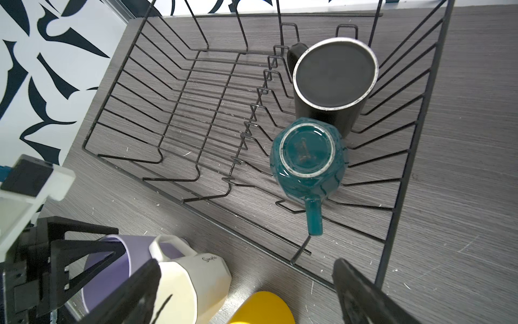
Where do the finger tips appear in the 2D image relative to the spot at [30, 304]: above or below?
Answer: In the 2D image, the finger tips are above the spot at [30, 304].
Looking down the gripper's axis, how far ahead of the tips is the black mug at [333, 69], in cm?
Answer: Looks like 14.9 cm.
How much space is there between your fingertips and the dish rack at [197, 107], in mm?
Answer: It measures 360 mm.
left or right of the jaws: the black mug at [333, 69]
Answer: For the black mug at [333, 69], it's right.
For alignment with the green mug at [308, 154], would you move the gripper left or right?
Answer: Looks like right.
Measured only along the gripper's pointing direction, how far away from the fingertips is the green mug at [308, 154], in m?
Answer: It's 0.083 m.
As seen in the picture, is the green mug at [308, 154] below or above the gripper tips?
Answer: In the picture, the green mug at [308, 154] is above the gripper tips.
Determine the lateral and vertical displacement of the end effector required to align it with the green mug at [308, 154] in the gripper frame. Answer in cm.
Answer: To center the green mug at [308, 154] on the tool axis, the gripper moves 5.0 cm to the right and 2.3 cm up.
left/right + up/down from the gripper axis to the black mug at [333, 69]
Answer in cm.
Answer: Go 8.7 cm to the right and 8.5 cm up.
